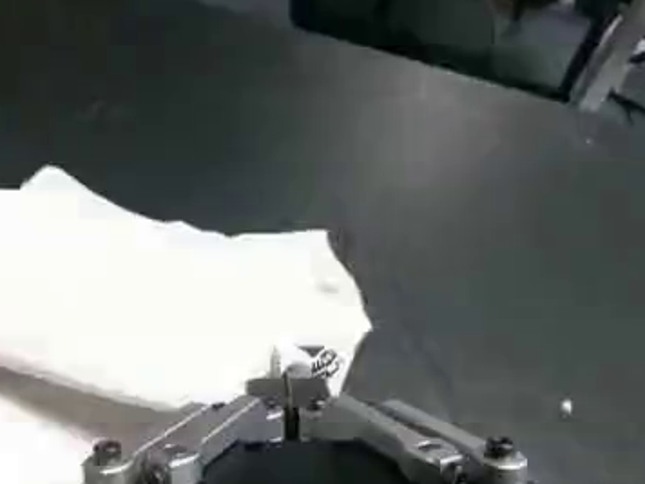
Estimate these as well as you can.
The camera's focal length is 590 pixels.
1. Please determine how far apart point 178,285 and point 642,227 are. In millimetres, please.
335mm
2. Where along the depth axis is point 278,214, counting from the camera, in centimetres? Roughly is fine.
35cm
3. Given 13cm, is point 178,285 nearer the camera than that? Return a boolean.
false
